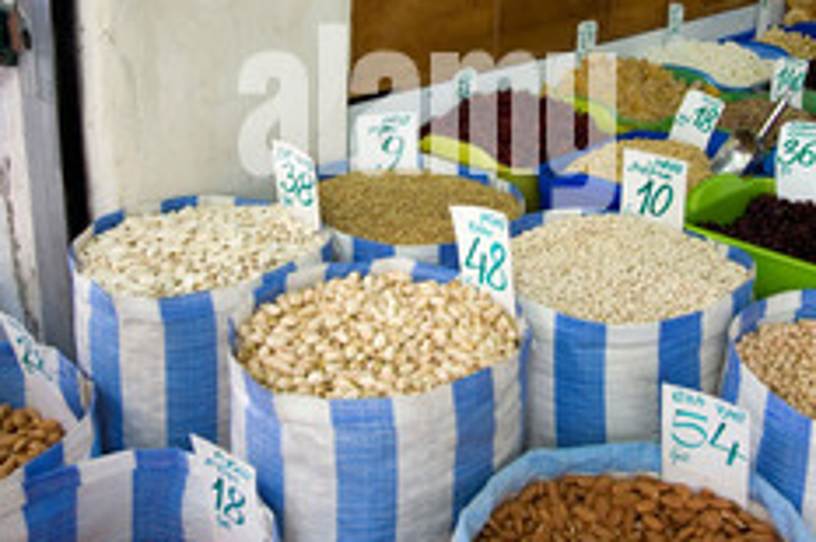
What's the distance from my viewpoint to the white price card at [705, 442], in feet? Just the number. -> 5.0
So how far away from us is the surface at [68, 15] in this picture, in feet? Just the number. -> 6.2
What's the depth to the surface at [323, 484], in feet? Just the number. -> 4.8
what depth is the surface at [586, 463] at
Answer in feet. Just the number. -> 5.2
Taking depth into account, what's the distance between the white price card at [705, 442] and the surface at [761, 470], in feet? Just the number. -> 0.3
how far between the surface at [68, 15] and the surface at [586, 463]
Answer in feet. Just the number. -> 3.2
